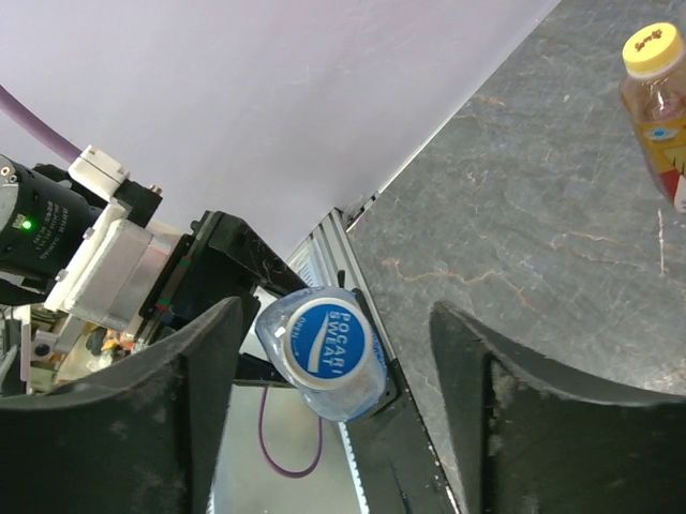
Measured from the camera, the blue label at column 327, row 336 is 14 cm away.
